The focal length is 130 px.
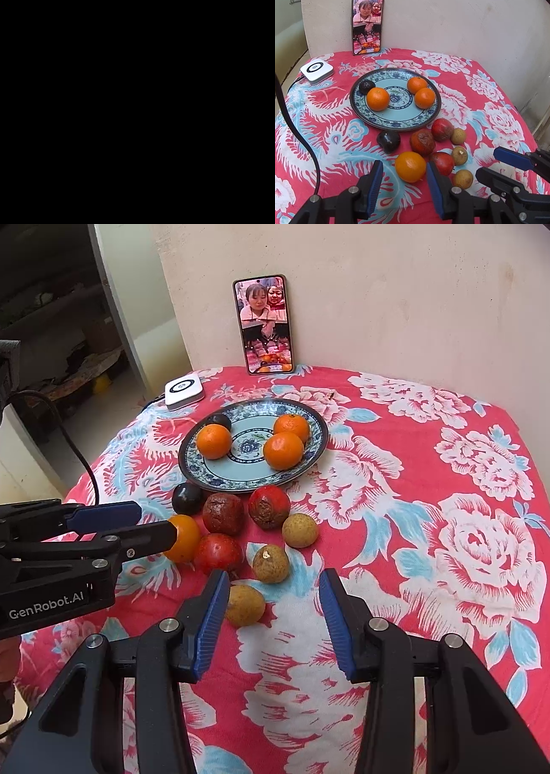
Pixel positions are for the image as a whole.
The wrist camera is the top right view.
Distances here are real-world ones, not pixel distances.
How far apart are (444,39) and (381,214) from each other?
1.445 feet

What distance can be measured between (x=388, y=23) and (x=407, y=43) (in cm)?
8.2

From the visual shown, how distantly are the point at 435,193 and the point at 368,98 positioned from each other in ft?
0.48

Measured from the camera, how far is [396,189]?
0.431 ft

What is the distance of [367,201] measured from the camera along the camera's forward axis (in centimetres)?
6.3

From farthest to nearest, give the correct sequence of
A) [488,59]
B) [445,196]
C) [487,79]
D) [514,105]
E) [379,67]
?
[514,105] > [488,59] > [487,79] > [379,67] > [445,196]

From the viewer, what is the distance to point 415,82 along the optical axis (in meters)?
0.22

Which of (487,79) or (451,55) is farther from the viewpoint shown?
(451,55)

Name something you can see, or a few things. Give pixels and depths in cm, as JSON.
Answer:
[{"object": "blue-and-white patterned plate", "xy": [396, 122], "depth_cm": 18.8}, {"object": "table", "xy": [306, 116], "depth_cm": 16.8}, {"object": "round loose orange", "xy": [410, 167], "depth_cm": 12.7}, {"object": "red round fruit", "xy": [442, 163], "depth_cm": 13.7}]

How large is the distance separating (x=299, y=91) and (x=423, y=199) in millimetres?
294

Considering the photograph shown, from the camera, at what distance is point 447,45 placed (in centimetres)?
38.2

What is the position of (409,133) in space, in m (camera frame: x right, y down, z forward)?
(-0.004, 0.029, 0.182)

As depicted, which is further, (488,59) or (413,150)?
(488,59)

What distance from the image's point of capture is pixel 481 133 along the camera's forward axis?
8.31 inches

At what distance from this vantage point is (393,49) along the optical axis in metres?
0.35

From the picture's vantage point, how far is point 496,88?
0.35m

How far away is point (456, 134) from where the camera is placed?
0.18m

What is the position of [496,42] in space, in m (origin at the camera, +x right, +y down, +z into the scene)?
(0.320, -0.274, 0.387)
